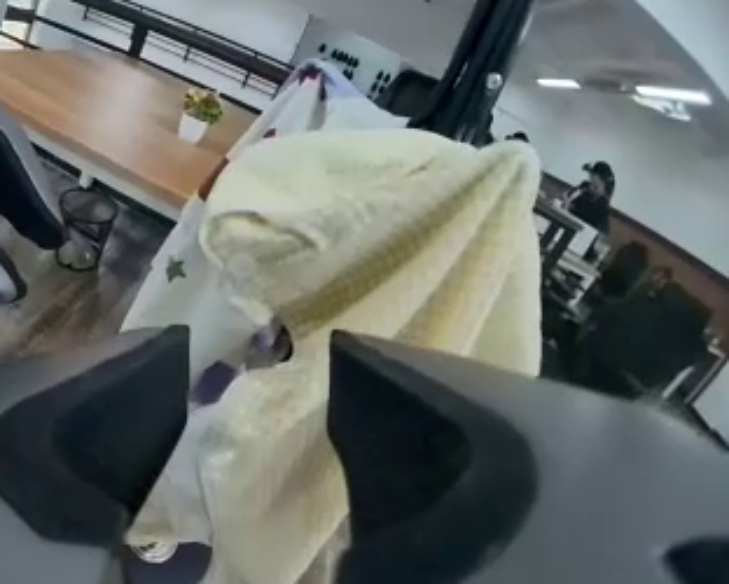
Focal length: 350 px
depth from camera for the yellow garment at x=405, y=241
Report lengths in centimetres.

I'd say 16 cm.

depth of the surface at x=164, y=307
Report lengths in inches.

Approximately 13 in.

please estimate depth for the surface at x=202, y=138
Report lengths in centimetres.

Roughly 78 cm from the viewpoint.

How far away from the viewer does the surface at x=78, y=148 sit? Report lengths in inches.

It's 18 in away.

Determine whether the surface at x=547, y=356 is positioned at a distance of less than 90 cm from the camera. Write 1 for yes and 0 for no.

0

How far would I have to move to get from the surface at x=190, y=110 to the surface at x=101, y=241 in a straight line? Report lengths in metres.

Somewhere around 0.82 m.

